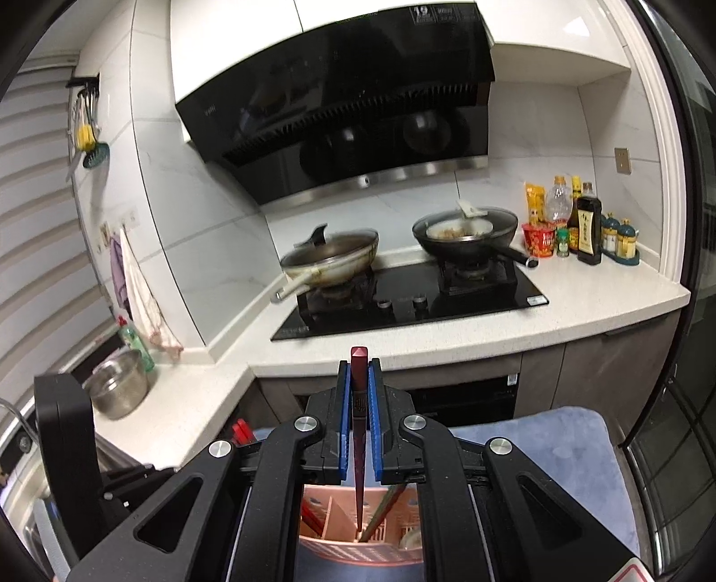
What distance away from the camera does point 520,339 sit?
0.51 metres

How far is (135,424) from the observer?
0.50 metres

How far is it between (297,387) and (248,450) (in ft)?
2.19

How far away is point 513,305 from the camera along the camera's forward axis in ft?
1.99

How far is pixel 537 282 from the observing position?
68.4 centimetres

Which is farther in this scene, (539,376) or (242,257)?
(242,257)

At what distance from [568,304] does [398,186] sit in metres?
0.71

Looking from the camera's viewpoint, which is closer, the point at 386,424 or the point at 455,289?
the point at 386,424

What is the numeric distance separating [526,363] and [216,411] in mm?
718

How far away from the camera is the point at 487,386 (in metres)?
0.60

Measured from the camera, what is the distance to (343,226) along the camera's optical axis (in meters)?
1.07

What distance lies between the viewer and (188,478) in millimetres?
51

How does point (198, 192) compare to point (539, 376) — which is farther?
point (198, 192)

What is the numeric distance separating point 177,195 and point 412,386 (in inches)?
32.52

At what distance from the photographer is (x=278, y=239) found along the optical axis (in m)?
1.15

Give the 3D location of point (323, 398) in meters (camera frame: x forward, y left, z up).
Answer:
(0.094, 0.013, -0.035)

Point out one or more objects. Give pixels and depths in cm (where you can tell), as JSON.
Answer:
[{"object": "dark red chopstick", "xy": [359, 430]}, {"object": "holder", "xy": [349, 528], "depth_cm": 26.5}]

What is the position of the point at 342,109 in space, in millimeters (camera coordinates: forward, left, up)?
(651, 50, 544)
